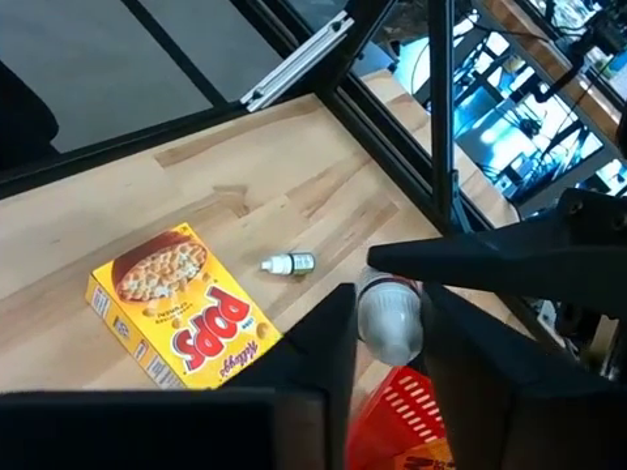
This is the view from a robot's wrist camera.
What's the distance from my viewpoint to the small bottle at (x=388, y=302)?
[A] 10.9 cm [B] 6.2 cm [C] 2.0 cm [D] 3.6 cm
A

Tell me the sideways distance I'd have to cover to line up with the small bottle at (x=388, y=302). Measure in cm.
left by 0.2 cm

